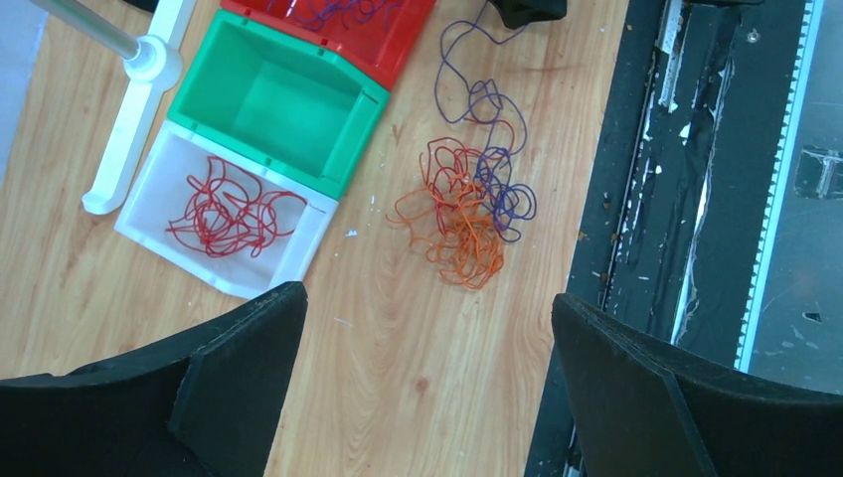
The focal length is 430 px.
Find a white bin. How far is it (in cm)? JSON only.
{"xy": [303, 248], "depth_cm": 42.5}
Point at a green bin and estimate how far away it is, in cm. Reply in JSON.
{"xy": [353, 139], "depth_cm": 42.5}
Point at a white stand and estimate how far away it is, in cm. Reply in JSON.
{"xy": [124, 134], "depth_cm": 49.3}
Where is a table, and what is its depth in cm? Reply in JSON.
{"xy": [398, 378], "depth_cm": 43.6}
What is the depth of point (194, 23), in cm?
51.1
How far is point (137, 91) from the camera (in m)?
0.49
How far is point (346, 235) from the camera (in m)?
0.46
